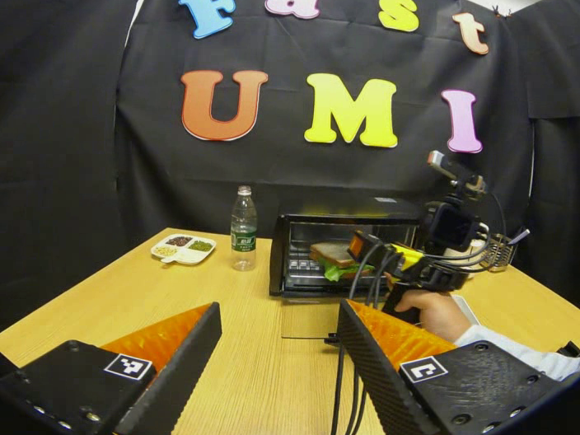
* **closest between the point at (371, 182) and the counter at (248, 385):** counter at (248, 385)
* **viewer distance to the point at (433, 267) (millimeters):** 273
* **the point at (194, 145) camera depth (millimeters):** 846
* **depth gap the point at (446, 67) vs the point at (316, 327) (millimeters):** 320
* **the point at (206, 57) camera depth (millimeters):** 758
